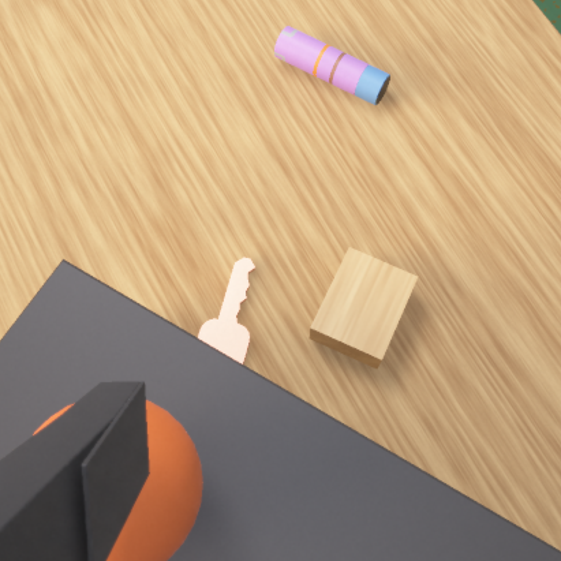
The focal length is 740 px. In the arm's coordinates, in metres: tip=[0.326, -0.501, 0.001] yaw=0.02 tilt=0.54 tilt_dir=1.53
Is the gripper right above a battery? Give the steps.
Battery: at (332, 66)
Where the gripper would land: (349, 456)
Gap right in the image ~ 0.001 m
Gap up in the image ~ 0.168 m
Image right, in the arm's axes = (cos(yaw), sin(yaw)) = (cos(0.02), sin(0.02)) = (1.000, 0.020)
Image up, in the arm's axes = (-sin(yaw), cos(yaw)) = (-0.020, 1.000)
Move = gap right * image right + gap up * image up = 0.001 * (1.000, 0.020) + 0.168 * (-0.020, 1.000) = (-0.002, 0.168) m
Goal = tip + move = (0.326, -0.501) + (-0.002, 0.168) = (0.324, -0.333) m
Length of the move = sqrt((-0.002)**2 + 0.168**2) = 0.168 m
Lined up (within 0.02 m)? 0.168 >= 0.02, so no
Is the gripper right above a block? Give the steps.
Block: at (362, 307)
Where the gripper would land: (349, 456)
Gap right in the image ~ 0.010 m
Gap up in the image ~ 0.060 m
Image right, in the arm's axes = (cos(yaw), sin(yaw)) = (cos(0.02), sin(0.02)) = (1.000, 0.020)
Image up, in the arm's axes = (-sin(yaw), cos(yaw)) = (-0.020, 1.000)
Move = gap right * image right + gap up * image up = 0.010 * (1.000, 0.020) + 0.060 * (-0.020, 1.000) = (0.009, 0.060) m
Goal = tip + move = (0.326, -0.501) + (0.009, 0.060) = (0.335, -0.441) m
Length of the move = sqrt(0.009**2 + 0.060**2) = 0.061 m
Lined up (within 0.02 m)? 0.061 >= 0.02, so no
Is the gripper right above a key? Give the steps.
Key: at (227, 321)
Where the gripper would land: (349, 456)
Gap right in the image ~ -0.040 m
Gap up in the image ~ 0.059 m
Image right, in the arm's axes = (cos(yaw), sin(yaw)) = (cos(0.02), sin(0.02)) = (1.000, 0.020)
Image up, in the arm's axes = (-sin(yaw), cos(yaw)) = (-0.020, 1.000)
Move = gap right * image right + gap up * image up = -0.040 * (1.000, 0.020) + 0.059 * (-0.020, 1.000) = (-0.041, 0.058) m
Goal = tip + move = (0.326, -0.501) + (-0.041, 0.058) = (0.285, -0.443) m
Length of the move = sqrt((-0.041)**2 + 0.058**2) = 0.071 m
Lined up (within 0.02 m)? 0.071 >= 0.02, so no
